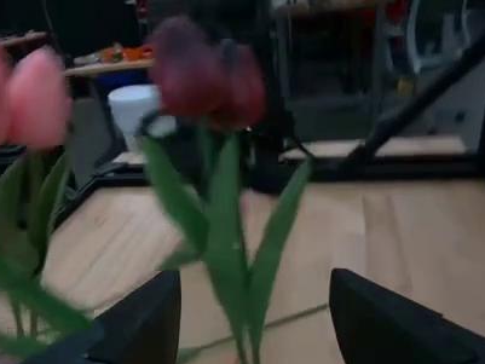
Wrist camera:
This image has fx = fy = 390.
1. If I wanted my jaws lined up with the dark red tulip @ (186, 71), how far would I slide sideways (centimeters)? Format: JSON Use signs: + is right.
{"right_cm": -2.6}
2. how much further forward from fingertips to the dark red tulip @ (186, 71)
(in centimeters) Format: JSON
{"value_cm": 8.4}
